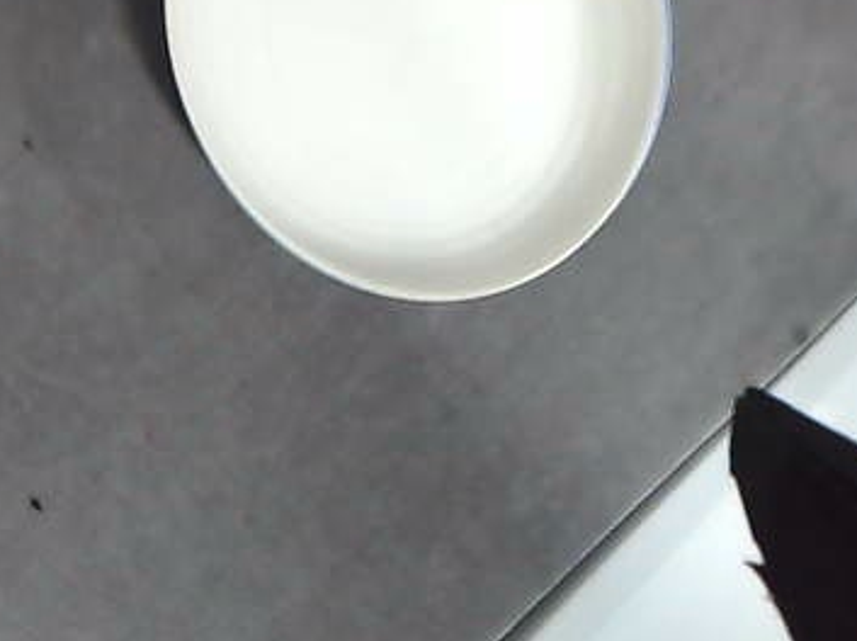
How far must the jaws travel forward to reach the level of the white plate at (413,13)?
Around 314 mm.
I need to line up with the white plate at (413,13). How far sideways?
32 mm right.
